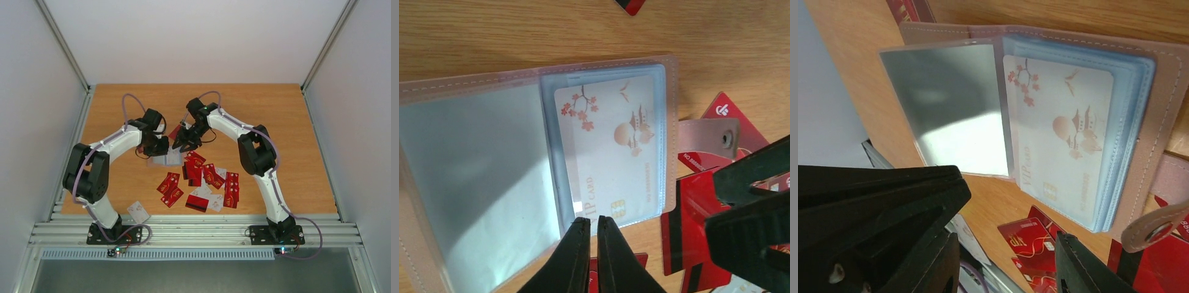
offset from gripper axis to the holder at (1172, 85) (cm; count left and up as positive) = [-5.6, 5.6]
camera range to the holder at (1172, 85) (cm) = 8.7
